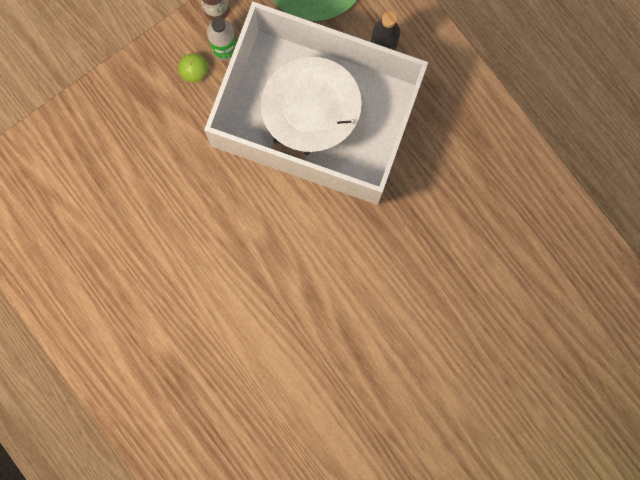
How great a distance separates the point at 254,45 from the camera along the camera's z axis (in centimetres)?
257.2

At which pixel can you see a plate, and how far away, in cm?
(310, 104), 246.1 cm

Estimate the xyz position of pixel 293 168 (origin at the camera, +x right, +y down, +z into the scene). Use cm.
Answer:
(-5.8, -15.7, 245.3)

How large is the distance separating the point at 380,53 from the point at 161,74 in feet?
1.688

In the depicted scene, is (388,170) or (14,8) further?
(14,8)

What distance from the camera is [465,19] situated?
11.108ft

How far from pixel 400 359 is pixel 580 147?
1.171m

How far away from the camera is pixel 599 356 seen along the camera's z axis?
8.186 ft

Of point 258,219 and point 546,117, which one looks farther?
point 546,117

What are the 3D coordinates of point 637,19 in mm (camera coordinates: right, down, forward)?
(960, -667, 3390)

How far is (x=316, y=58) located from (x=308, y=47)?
10.3cm

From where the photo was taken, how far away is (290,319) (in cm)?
250.0

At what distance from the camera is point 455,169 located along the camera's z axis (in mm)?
2544

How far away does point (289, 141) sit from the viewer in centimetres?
243.2

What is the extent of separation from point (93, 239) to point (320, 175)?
537 mm

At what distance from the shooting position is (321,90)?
2468 mm

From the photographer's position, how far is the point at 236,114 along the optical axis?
255.2 cm

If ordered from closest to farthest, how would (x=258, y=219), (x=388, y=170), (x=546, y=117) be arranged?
1. (x=388, y=170)
2. (x=258, y=219)
3. (x=546, y=117)
